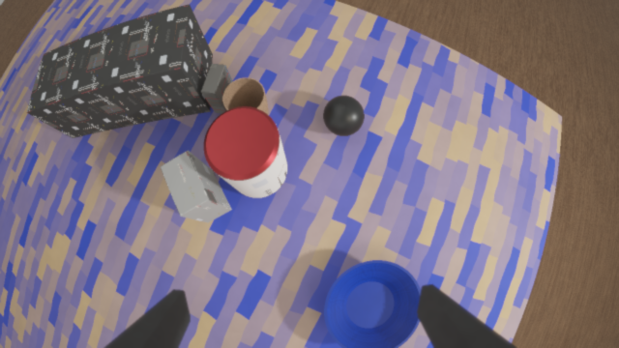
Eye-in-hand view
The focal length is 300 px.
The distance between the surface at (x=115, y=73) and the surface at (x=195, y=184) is 17.1 cm.
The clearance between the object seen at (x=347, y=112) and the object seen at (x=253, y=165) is 6.2 cm.
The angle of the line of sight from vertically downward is 13 deg.
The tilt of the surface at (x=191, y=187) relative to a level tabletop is 0 deg.
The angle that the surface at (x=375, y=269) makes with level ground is 47 deg.
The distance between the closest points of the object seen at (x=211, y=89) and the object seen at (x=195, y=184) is 8.0 cm.
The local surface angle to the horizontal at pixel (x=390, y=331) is 46 deg.
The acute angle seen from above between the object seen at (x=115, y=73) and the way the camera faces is 83 deg.
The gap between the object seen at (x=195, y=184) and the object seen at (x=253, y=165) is 1.7 cm.
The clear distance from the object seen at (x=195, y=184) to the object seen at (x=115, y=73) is 8.5 cm.
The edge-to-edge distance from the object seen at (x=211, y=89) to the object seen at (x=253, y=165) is 5.4 cm.
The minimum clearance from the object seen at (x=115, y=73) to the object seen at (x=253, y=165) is 7.4 cm.
